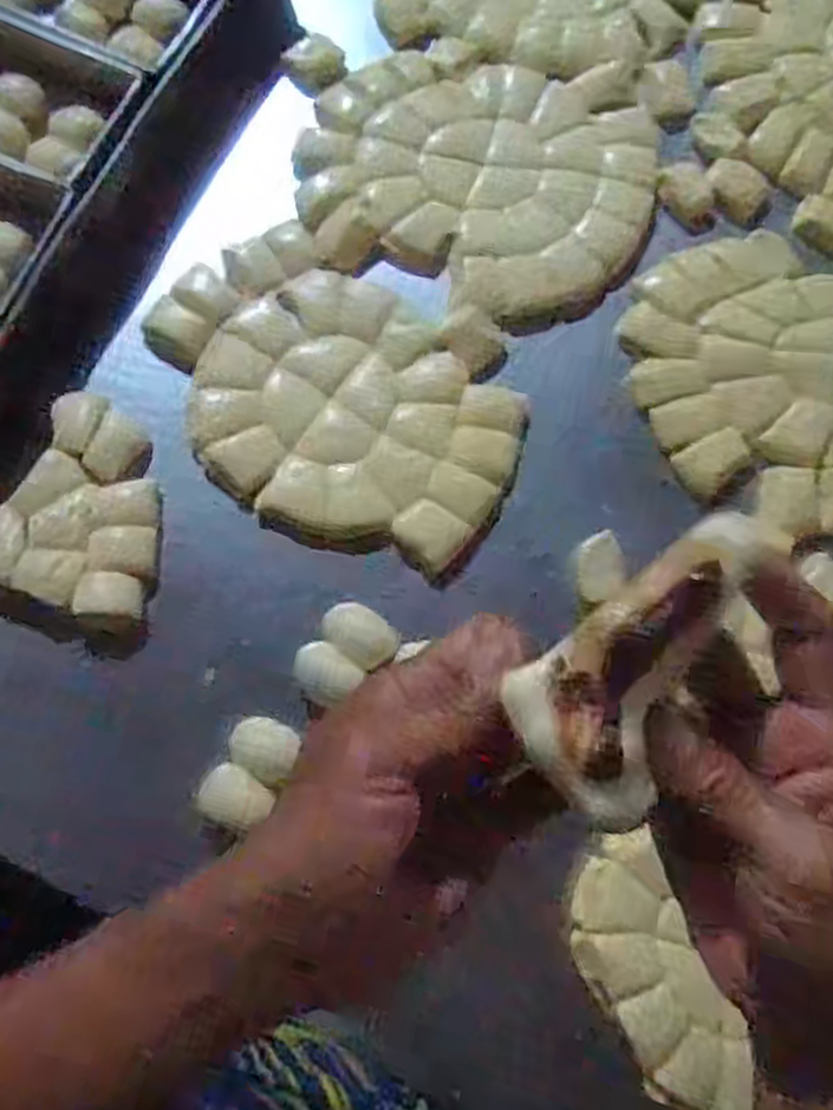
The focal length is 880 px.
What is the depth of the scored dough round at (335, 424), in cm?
56.3
